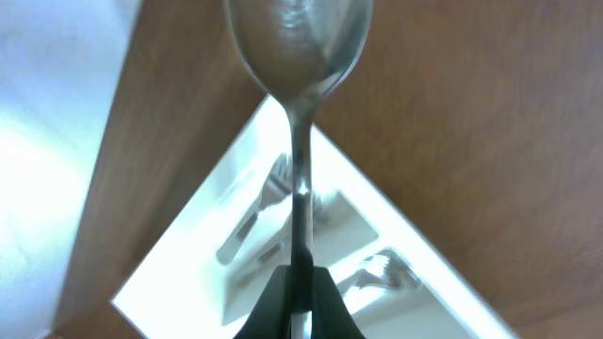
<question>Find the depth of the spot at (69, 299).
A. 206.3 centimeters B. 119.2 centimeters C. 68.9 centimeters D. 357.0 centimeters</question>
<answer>C</answer>
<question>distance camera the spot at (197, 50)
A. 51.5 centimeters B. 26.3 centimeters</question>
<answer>B</answer>
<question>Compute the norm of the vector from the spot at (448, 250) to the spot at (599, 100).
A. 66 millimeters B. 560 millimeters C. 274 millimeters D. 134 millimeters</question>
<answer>D</answer>
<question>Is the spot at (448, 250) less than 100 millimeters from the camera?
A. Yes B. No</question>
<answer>B</answer>
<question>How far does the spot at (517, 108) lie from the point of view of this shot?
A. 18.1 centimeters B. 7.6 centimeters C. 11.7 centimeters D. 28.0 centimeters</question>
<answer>A</answer>
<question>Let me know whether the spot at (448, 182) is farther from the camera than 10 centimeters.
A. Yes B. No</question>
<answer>A</answer>
